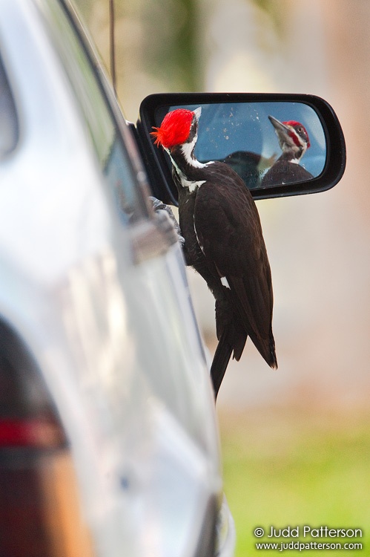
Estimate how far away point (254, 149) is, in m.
5.980
